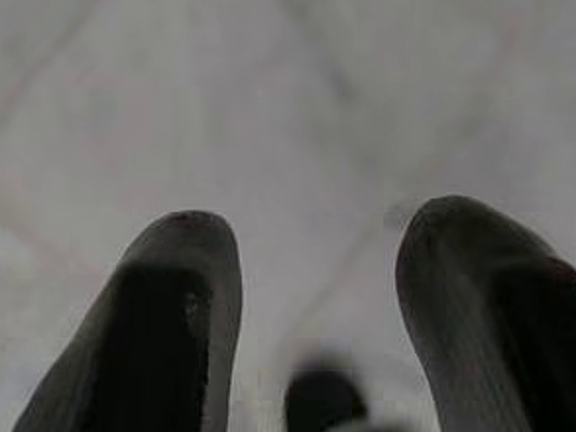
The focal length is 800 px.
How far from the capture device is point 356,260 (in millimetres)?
684

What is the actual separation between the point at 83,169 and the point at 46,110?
6.4 cm

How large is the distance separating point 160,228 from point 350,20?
24.61 inches

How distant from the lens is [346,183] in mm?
689

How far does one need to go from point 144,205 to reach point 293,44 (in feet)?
0.630

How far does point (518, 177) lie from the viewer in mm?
687

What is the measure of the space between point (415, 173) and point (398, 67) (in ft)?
0.308

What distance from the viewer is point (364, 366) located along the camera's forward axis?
2.219 feet

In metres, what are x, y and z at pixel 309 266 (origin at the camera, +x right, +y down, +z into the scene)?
(0.018, 0.043, 0.685)

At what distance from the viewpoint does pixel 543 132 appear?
27.16 inches

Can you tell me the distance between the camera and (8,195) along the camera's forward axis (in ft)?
2.285

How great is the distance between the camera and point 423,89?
694 millimetres

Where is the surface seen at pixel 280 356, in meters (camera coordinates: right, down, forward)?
(-0.007, 0.118, 0.679)

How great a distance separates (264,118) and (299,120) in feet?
0.101

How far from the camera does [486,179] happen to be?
2.255 ft

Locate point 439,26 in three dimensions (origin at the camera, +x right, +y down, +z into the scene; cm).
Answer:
(13.2, -16.5, 69.7)

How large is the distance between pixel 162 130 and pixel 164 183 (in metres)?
0.047

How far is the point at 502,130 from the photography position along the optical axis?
27.18 inches
